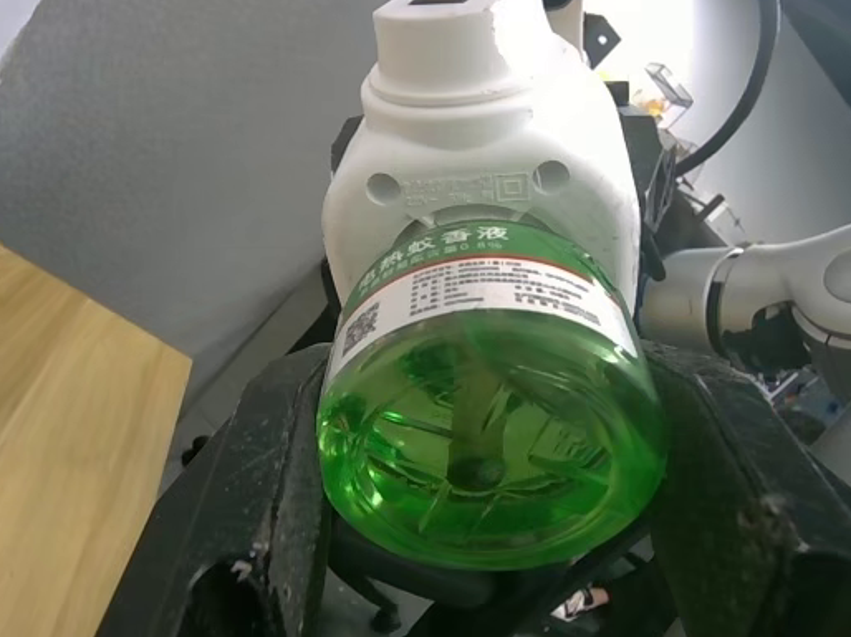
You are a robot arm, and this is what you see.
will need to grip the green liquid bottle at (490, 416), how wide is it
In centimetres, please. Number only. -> 3.8
